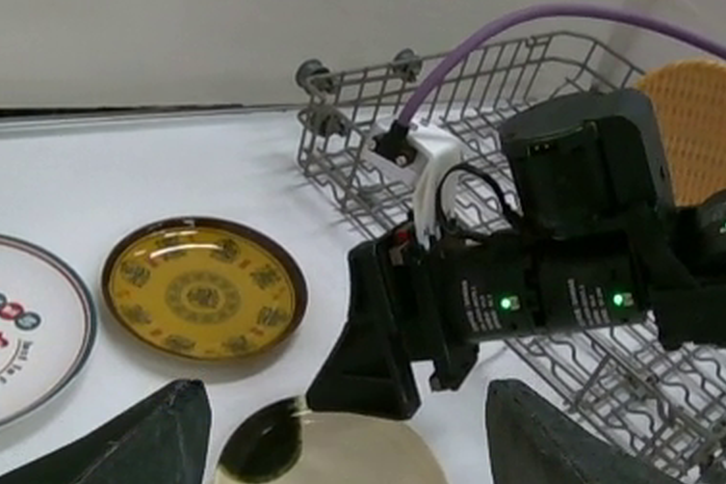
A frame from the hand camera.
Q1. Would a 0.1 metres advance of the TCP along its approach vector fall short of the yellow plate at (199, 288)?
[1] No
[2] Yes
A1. [2] Yes

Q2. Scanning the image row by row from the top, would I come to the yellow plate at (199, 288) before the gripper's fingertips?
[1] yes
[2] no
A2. [1] yes

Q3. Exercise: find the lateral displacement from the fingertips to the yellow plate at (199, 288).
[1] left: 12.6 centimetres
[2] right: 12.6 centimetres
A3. [1] left: 12.6 centimetres

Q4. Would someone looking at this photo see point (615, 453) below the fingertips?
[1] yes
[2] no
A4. [1] yes

